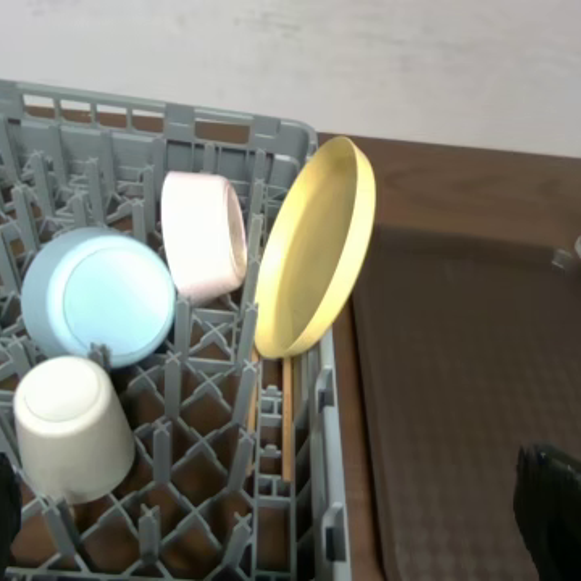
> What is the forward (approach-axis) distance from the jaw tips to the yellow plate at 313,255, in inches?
around 13.8 in
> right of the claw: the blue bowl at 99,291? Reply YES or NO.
NO
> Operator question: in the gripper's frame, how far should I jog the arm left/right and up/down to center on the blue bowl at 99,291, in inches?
left: 4.5 in; down: 3.7 in
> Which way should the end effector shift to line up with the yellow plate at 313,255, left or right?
right
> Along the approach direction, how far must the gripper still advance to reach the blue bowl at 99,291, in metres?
around 0.268 m
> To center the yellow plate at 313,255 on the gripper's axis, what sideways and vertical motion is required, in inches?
right: 1.9 in; down: 3.9 in
